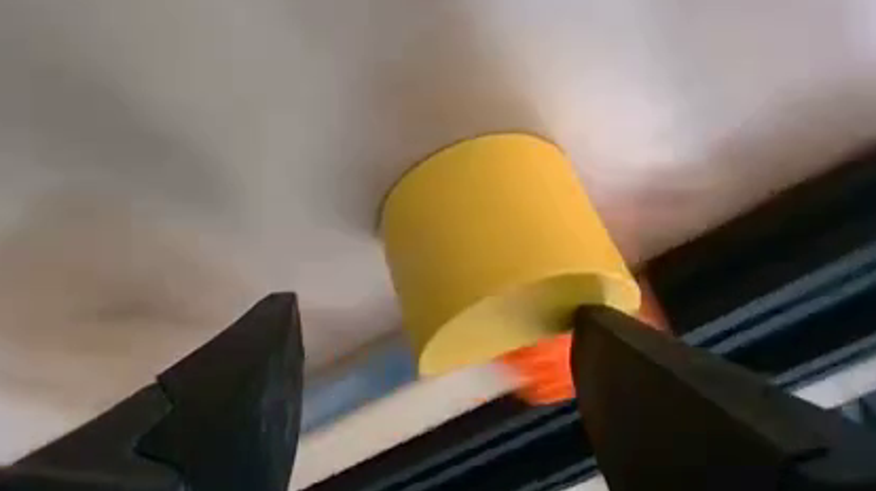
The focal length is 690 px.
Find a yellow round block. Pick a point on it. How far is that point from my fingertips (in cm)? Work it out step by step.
Where the fingertips would meet: at (443, 324), depth: about 10.9 cm
Yellow round block: at (506, 246), depth: about 9.9 cm
Ahead = object depth - fingertip depth = 9.9 - 10.9 = -1.0 cm
Right of the fingertips: about 0.8 cm
Down from the fingertips: about -1.3 cm
Total distance = sqrt(ahead^2 + right^2 + down^2) = sqrt((-1.0)^2 + 0.8^2 + (-1.3)^2) = 1.8 cm
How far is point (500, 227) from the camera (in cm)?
10.0
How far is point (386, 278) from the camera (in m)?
0.135
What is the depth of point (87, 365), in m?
0.135
